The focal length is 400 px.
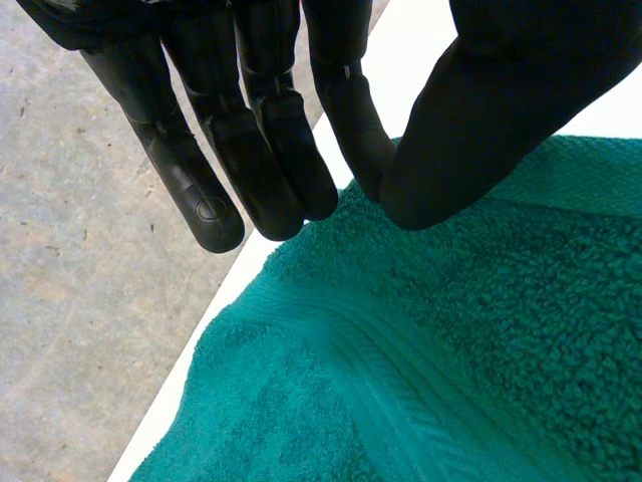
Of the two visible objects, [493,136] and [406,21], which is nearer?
[493,136]

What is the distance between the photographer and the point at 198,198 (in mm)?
120

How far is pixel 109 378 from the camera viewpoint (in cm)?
42.0

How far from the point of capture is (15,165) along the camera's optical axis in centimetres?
38.6

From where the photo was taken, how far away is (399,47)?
36.1cm

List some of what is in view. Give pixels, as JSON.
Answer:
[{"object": "green towel", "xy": [480, 351]}]

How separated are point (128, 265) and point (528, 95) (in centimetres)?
44.1

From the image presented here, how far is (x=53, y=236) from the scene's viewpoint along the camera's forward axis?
39.9 cm

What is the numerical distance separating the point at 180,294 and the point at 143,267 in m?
0.050

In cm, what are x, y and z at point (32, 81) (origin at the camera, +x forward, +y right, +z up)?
(39.1, -29.0, 16.3)

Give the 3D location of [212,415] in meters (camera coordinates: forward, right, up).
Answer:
(0.220, -0.062, -0.096)

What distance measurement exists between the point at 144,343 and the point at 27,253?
148 mm

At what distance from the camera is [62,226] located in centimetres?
40.3

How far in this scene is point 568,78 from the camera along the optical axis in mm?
61

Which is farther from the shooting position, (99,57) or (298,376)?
(298,376)

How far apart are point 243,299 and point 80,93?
34.3 centimetres

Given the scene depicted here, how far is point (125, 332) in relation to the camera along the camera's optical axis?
1.399 ft

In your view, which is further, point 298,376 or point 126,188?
point 126,188
